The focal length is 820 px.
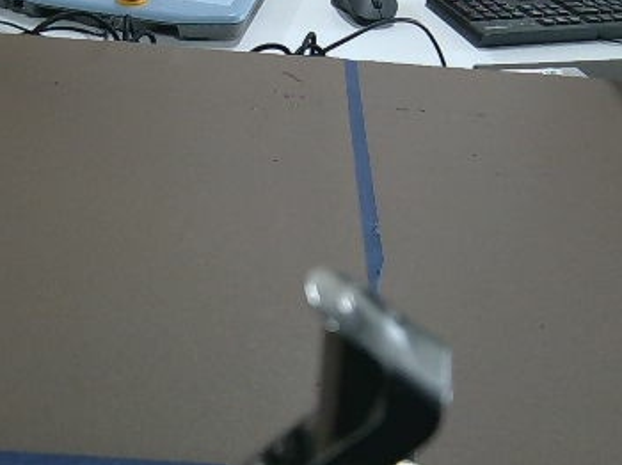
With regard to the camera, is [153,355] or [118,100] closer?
[153,355]

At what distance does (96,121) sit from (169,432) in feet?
0.862

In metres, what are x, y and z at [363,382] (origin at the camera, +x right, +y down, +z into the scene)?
(0.011, 0.031, 0.170)

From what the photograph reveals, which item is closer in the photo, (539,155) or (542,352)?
(542,352)

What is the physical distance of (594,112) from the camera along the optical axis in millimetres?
623

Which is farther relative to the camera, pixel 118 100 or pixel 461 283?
pixel 118 100

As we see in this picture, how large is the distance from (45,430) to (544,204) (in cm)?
32.3

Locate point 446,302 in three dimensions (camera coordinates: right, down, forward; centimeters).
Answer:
(6.9, 3.6, 42.6)

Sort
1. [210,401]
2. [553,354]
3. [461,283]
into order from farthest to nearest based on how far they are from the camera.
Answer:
[461,283], [553,354], [210,401]

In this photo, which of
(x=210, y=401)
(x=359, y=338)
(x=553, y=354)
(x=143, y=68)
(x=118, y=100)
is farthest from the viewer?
(x=143, y=68)

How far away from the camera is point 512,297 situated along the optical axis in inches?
17.16

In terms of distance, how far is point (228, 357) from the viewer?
0.376m

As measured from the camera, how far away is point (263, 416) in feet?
1.156

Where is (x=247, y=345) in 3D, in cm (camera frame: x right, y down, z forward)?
(-3.0, 5.3, 38.5)

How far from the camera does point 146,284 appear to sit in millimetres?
410

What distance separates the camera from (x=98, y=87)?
0.572 m

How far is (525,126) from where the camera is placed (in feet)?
1.944

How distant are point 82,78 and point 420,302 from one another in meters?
0.306

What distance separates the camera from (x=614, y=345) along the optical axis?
1.364 ft

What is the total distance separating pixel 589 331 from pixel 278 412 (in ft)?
0.555

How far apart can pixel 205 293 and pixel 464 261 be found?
14.5cm

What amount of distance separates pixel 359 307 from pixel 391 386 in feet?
0.059

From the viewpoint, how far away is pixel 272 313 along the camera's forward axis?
1.326 feet
